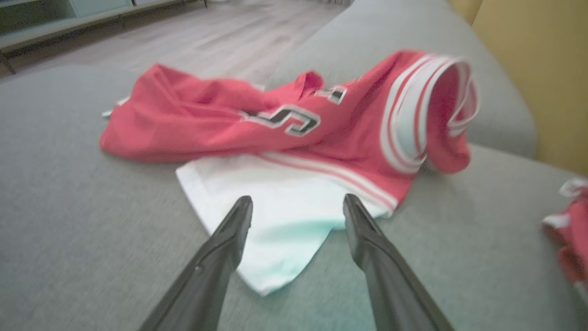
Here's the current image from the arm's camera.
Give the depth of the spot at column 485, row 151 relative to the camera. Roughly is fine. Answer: around 274 millimeters
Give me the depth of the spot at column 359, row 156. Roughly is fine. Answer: around 200 millimeters
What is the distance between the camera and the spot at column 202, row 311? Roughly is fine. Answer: around 60 millimeters
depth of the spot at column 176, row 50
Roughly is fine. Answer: around 1633 millimeters
